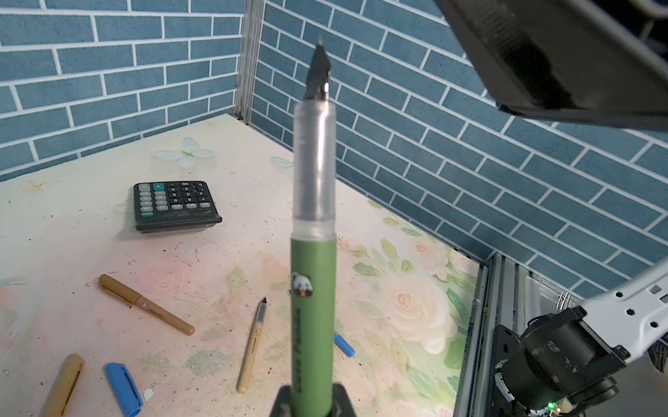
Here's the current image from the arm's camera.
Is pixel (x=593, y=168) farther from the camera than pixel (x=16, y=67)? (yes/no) Yes
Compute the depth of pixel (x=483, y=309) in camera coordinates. 56.6 cm
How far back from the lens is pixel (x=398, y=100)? 67.2 cm
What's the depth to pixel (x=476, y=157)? 65.1 cm
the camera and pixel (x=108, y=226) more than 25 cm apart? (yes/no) Yes
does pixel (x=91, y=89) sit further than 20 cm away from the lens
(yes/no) Yes
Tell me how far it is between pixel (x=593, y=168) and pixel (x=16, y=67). 91.6 cm
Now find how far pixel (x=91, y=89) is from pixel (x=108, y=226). 23.3 cm
